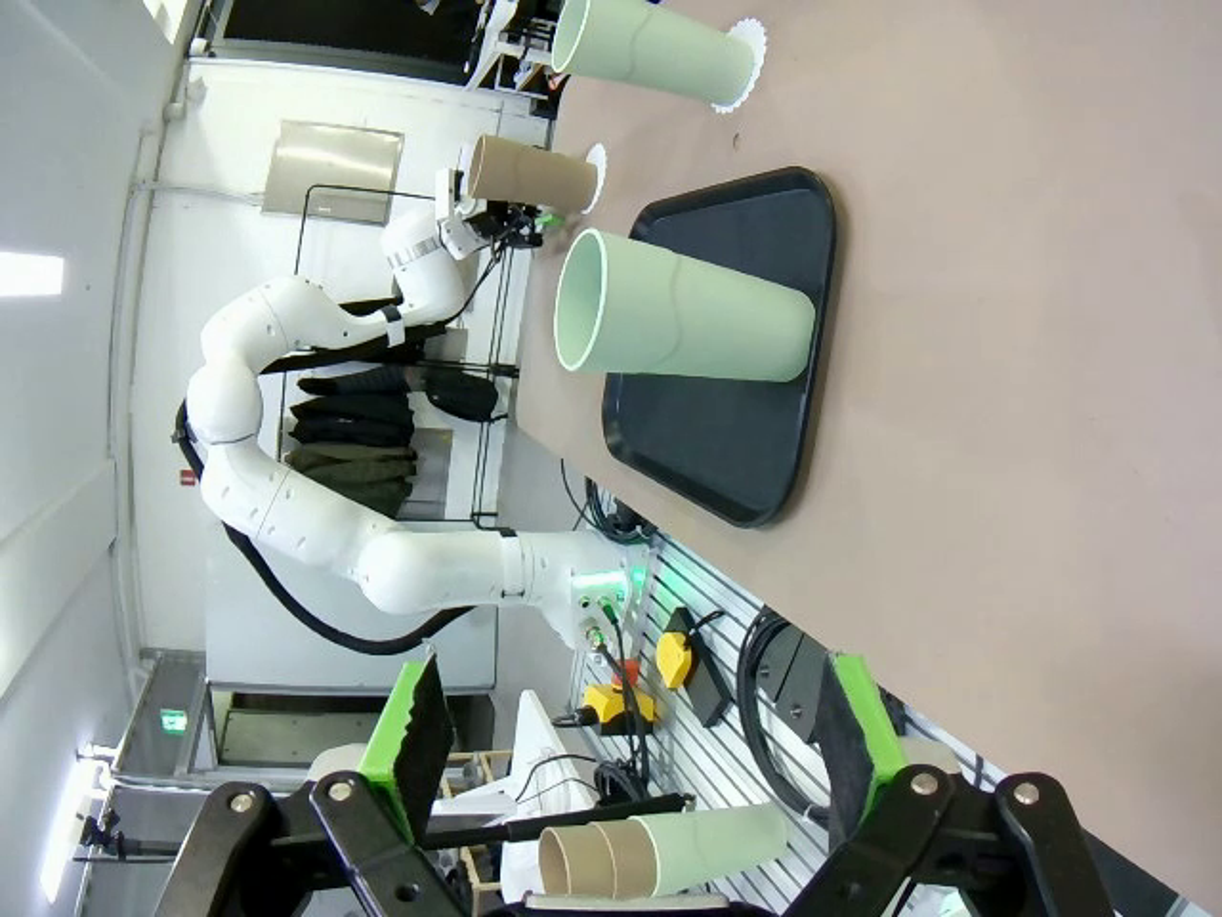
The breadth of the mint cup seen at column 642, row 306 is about 7.2 centimetres.
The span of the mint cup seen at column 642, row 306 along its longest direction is 17.1 centimetres.
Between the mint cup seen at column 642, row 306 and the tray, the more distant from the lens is the tray.
